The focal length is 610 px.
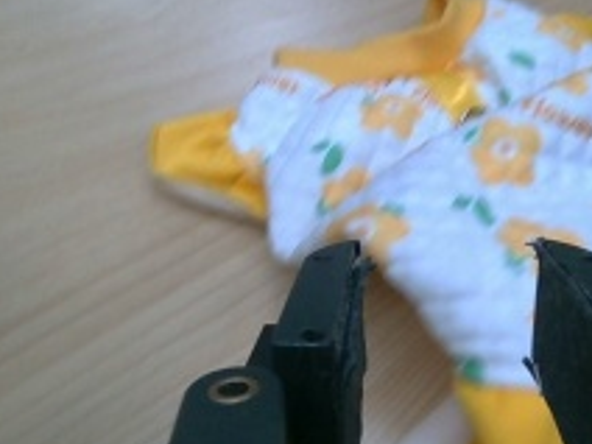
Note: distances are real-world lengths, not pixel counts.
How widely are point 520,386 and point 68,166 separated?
0.208 m

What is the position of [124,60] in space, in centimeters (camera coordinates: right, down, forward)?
(-8.2, -7.9, 32.0)

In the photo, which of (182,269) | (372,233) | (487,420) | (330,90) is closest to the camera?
(487,420)

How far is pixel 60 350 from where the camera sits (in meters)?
0.215

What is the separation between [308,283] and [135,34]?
278 millimetres

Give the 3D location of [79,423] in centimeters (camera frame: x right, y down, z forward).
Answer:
(-6.7, 6.3, 19.8)

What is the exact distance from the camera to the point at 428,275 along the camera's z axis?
0.539 feet

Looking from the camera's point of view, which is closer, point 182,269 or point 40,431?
point 40,431

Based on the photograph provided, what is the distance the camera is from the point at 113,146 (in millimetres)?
279

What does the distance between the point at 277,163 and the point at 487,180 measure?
8.5 cm

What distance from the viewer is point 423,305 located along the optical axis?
6.47 inches

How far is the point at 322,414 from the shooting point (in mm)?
74

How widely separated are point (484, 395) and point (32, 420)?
0.461 ft

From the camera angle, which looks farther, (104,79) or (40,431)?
(104,79)

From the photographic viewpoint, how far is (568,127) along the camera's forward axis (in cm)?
20.5

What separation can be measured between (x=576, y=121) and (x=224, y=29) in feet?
0.652

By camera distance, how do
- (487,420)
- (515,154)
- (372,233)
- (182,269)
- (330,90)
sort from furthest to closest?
(330,90) > (182,269) > (515,154) > (372,233) > (487,420)

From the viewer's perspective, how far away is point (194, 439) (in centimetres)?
6.3

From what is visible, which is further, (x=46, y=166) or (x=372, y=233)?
(x=46, y=166)

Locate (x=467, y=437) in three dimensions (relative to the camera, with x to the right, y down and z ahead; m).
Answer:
(0.055, 0.069, 0.186)

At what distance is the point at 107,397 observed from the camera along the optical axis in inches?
7.98

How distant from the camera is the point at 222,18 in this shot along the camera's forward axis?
343mm

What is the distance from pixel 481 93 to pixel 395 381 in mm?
138
